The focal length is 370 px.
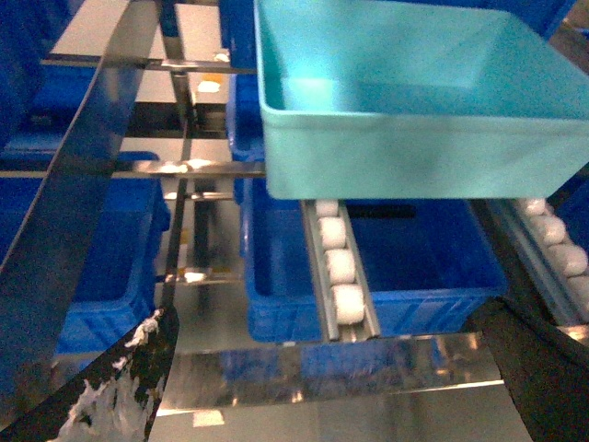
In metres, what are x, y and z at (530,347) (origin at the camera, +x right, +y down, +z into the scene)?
(0.052, 0.027, 0.084)

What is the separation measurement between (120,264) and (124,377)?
692 millimetres

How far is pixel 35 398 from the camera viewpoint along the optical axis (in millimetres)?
230

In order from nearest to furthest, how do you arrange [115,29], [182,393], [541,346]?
[541,346]
[182,393]
[115,29]

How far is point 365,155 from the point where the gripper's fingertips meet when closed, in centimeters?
23.7

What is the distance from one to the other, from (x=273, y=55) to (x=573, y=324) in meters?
0.427

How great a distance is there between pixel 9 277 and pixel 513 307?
0.269 m

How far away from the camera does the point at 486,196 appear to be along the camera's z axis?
0.380 m

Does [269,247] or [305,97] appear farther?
[269,247]

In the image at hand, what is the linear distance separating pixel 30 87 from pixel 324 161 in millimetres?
350

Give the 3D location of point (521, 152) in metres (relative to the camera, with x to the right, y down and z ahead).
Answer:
(0.197, -0.070, 0.332)

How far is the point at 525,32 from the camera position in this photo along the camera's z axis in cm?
43.0

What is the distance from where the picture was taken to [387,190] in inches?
14.09

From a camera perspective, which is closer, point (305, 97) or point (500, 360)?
point (500, 360)

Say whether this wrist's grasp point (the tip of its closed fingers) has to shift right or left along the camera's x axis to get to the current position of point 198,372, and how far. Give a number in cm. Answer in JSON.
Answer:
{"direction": "left", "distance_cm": 7.9}

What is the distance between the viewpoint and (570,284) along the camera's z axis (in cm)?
33.8

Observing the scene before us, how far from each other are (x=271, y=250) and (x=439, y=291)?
0.338 m

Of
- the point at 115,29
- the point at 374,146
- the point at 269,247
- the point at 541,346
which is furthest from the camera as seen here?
the point at 269,247

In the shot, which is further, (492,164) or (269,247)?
(269,247)

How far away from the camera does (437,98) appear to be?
506 mm

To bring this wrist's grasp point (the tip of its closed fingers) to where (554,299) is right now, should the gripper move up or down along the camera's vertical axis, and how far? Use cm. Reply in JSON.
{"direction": "down", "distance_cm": 4.1}

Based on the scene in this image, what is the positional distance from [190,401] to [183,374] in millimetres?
18

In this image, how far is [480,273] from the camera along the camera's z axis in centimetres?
64.9

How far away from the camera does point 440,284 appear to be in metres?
0.761

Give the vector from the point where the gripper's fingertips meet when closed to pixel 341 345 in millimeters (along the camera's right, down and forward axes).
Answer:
(20, 62, 172)

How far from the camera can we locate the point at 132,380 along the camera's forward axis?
0.076 m

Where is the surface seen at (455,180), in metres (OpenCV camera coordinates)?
(0.147, -0.048, 0.357)
